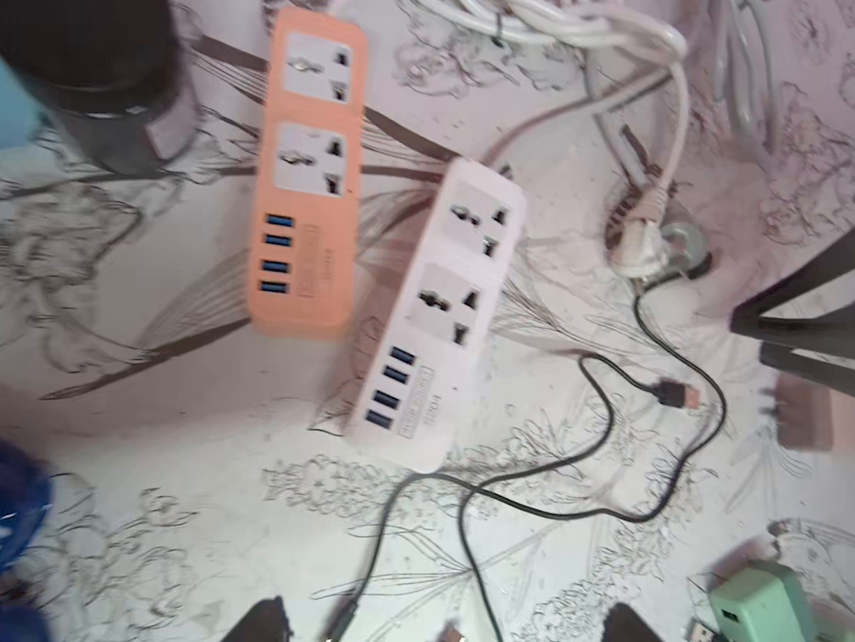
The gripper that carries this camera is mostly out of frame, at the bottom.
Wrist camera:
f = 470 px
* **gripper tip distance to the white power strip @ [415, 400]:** 13.7cm
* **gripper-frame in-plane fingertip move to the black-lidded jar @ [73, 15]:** left by 14.7cm, up by 12.0cm
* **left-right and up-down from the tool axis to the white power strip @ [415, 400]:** left by 1.5cm, down by 2.9cm
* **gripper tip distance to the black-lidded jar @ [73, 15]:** 24.9cm
